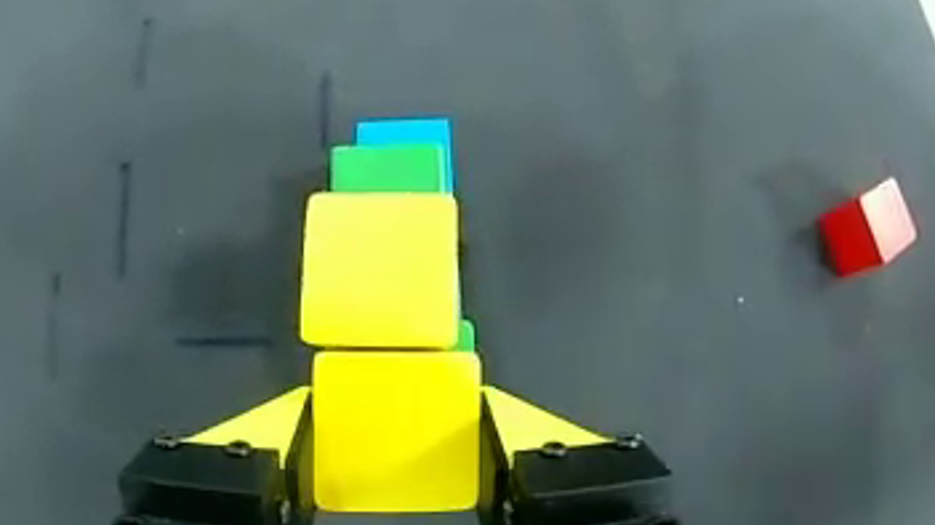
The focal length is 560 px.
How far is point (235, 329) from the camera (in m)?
0.192
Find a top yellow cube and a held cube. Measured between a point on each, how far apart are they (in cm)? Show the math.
Top yellow cube: pixel (382, 270), depth ≈ 10.6 cm
Held cube: pixel (395, 430), depth ≈ 9.8 cm
Difference across the image ≈ 3.0 cm
Depth difference = 10.6 − 9.8 = 0.8 cm
Total distance = √(difference across the image² + depth difference²) = √(3.0² + 0.8²) = 3.1 cm
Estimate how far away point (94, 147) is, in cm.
21.6
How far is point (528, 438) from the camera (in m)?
0.087
